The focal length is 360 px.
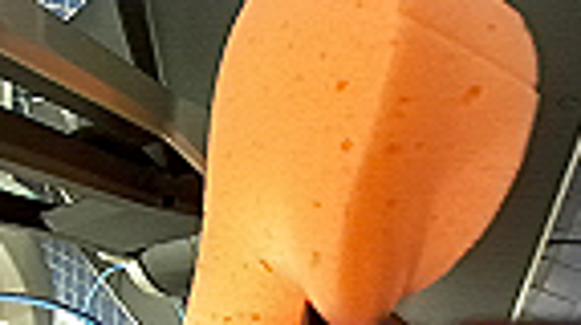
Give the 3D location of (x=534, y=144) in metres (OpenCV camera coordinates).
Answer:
(0.182, -0.014, 0.272)

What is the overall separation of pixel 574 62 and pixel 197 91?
351mm

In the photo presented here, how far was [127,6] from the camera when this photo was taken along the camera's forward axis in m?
0.429

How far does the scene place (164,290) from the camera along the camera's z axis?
327 mm

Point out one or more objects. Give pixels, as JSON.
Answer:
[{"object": "sponge", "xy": [371, 144]}]

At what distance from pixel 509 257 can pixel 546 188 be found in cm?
6.3

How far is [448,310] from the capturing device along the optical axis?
317 mm

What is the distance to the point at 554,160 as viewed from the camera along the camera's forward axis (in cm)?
26.8

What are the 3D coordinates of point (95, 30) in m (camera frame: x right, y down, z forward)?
(-0.247, -0.168, 0.433)

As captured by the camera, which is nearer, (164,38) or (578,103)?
(578,103)

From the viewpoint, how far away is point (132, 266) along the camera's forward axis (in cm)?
32.2

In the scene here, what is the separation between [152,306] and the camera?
1.472 feet

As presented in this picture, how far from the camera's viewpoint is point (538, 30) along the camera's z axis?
0.262 m

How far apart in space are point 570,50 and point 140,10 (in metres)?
0.449

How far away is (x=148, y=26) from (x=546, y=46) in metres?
0.423

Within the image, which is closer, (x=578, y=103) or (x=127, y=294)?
(x=578, y=103)

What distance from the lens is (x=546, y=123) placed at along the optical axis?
10.47 inches
